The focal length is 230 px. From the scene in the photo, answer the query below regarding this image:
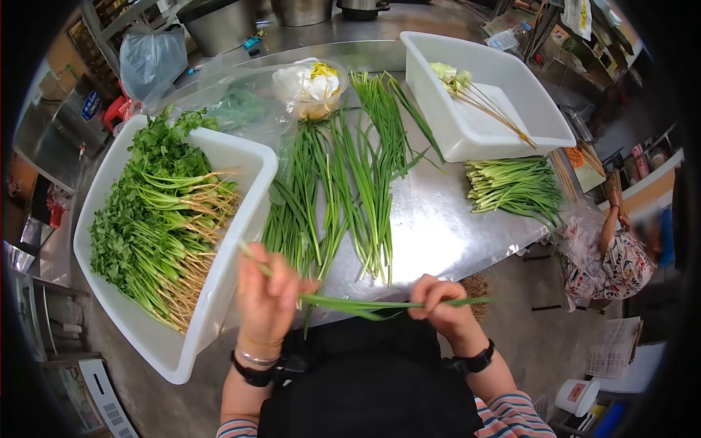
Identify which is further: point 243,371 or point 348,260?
point 348,260

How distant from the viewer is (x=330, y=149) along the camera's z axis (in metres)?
0.463

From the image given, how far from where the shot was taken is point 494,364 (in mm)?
258

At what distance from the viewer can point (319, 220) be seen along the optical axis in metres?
0.428

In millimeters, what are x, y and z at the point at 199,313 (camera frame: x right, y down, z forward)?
(-182, 117, 216)

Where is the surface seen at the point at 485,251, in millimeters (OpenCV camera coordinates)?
(298, 70, 414)

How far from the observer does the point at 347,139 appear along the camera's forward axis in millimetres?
475

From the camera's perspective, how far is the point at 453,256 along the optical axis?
1.336 feet

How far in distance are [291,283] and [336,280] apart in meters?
0.165

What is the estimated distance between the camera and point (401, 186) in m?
0.454

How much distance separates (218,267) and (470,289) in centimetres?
76.3

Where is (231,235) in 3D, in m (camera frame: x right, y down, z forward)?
(-0.144, 0.021, 0.255)

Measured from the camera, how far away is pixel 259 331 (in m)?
0.228

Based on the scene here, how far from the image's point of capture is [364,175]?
17.53 inches

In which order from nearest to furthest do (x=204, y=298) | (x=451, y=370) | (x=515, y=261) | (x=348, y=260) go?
(x=204, y=298) → (x=451, y=370) → (x=348, y=260) → (x=515, y=261)

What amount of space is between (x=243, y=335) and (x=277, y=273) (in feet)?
0.351

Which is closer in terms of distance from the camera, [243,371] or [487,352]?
[243,371]

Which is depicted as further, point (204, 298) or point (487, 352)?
point (487, 352)

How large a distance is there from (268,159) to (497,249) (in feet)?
1.586

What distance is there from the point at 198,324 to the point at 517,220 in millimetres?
659

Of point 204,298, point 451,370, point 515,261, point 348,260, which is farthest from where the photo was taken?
point 515,261

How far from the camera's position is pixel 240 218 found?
0.862 feet

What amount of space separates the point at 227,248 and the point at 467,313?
334 millimetres
